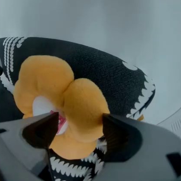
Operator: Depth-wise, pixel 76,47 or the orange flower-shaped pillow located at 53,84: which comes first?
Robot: orange flower-shaped pillow located at 53,84
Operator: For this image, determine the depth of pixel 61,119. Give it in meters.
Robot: 0.133
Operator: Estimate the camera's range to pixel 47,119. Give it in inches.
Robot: 2.3
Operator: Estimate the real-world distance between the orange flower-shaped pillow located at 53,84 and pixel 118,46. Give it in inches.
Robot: 7.1
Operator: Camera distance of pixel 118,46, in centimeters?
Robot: 14.7
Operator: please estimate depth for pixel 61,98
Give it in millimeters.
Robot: 120
